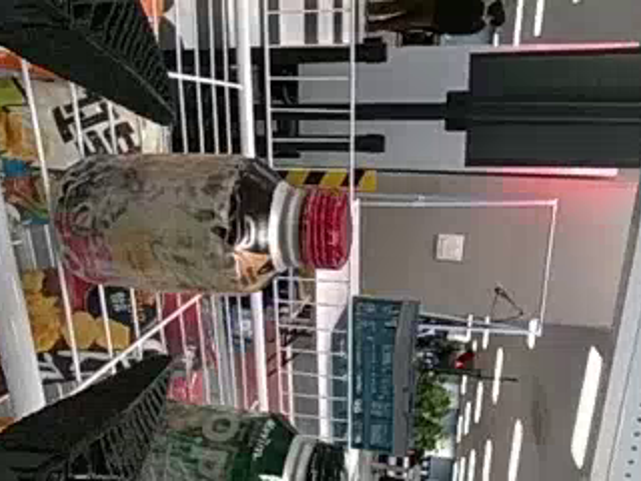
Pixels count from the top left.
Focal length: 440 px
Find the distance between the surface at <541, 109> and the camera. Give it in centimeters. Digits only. 116.2
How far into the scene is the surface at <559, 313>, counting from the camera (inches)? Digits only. 77.5
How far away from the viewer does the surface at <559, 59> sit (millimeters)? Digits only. 1192
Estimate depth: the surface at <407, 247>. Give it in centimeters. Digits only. 209.0
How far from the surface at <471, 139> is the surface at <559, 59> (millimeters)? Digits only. 329
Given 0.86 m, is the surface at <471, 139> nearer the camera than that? no
